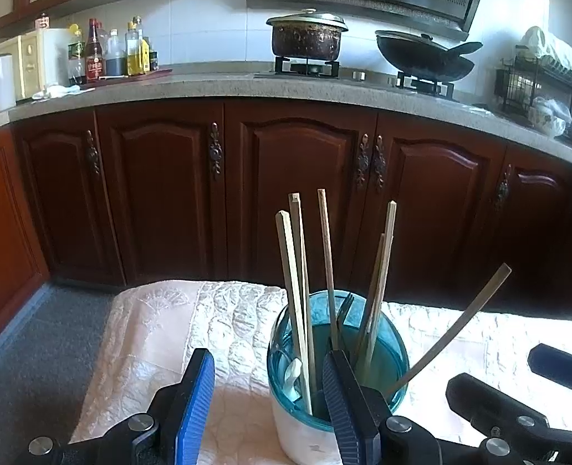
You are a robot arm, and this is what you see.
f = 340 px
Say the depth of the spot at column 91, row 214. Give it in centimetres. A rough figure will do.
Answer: 101 cm
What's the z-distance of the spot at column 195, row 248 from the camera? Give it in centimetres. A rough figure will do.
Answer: 105 cm
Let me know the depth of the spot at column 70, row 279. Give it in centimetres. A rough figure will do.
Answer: 116 cm
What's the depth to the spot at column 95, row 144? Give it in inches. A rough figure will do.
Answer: 35 in
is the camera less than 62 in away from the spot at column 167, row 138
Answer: yes
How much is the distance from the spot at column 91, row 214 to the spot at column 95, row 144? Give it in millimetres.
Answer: 251 mm
